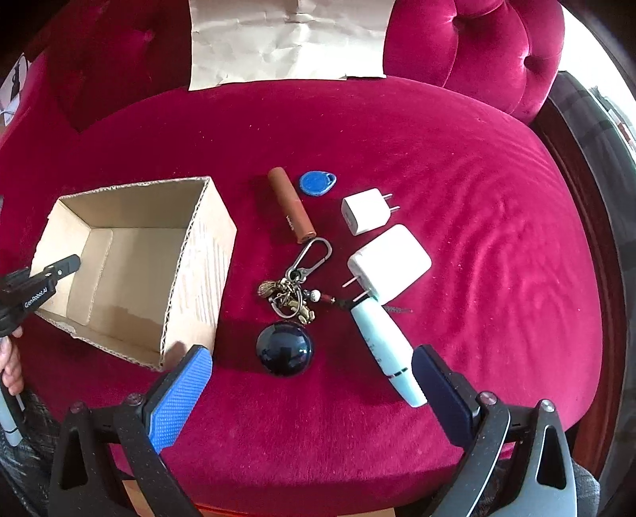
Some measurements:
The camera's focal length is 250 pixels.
From the lens, the surface at (200,174) is about 21.5 centimeters away.
From the lens, the surface at (218,96) is about 25.8 centimeters away.
From the lens, the surface at (189,454) is about 14.3 centimeters away.
From the lens, the surface at (435,375) is about 8.4 centimeters away.
From the lens, the surface at (457,456) is about 14.6 centimeters away.
From the lens, the surface at (156,235) is about 19.0 centimeters away.
In this image, the depth of the surface at (302,139) is roughly 22.9 centimeters.
